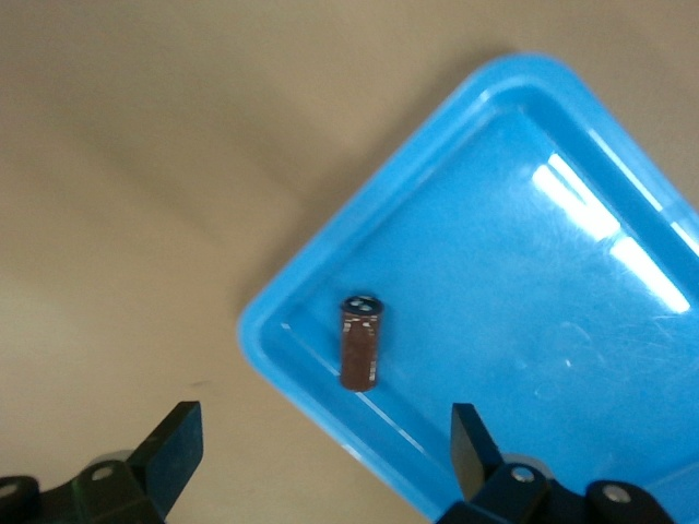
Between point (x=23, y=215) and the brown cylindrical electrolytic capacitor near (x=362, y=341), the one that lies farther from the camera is point (x=23, y=215).
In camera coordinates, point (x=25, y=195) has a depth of 0.314 m.
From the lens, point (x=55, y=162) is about 0.300 m away.
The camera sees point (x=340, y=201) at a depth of 0.276 m.
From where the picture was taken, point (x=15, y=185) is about 0.312 m away.
